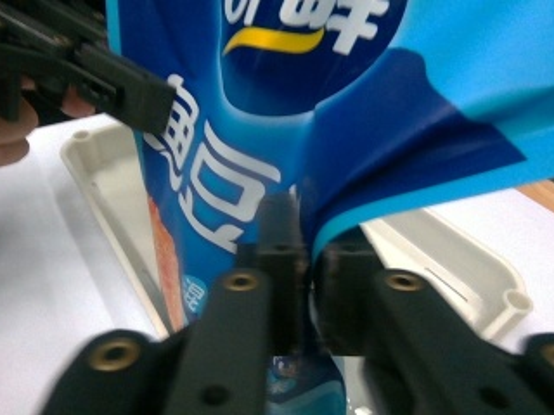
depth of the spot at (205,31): 11 centimetres
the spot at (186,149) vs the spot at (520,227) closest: the spot at (186,149)
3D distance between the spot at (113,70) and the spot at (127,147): 22 centimetres
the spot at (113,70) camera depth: 14 centimetres
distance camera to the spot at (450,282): 27 centimetres
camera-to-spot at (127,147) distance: 35 centimetres
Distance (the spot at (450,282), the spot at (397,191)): 23 centimetres
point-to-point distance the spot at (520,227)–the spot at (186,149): 31 centimetres
